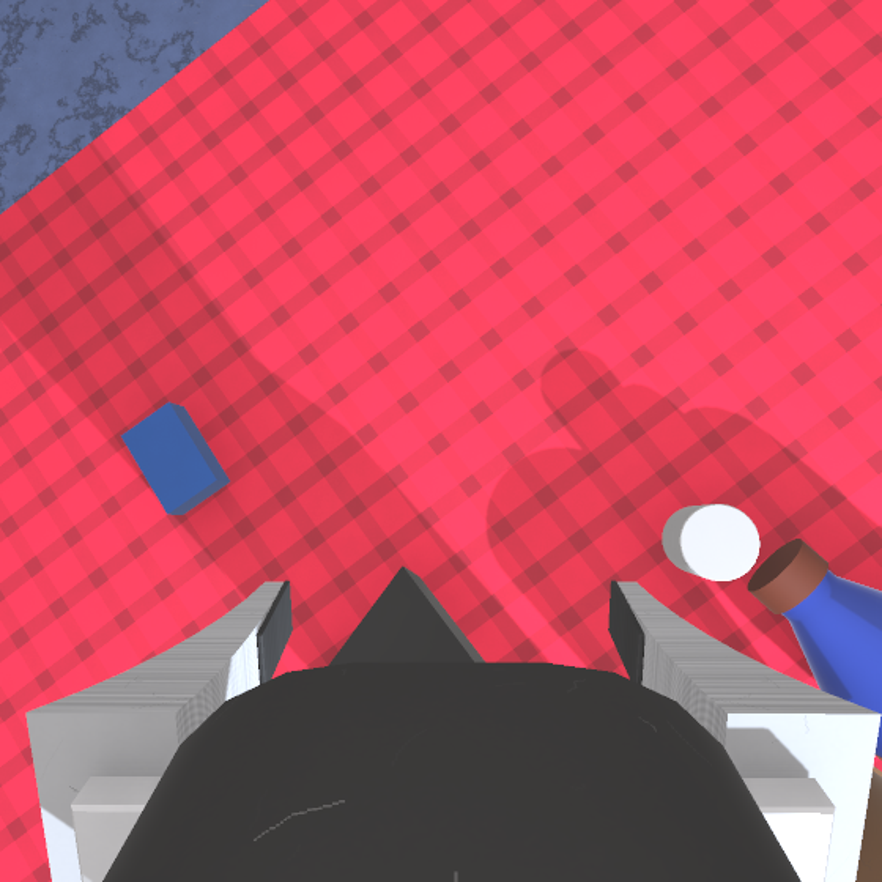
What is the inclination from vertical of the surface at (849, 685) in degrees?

36°

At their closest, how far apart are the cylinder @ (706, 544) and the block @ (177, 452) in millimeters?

212 mm

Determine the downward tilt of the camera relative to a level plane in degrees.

80°

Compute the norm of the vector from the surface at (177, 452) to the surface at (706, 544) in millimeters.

246 mm

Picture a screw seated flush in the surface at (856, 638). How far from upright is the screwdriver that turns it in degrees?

27°

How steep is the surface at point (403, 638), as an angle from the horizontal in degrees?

55°

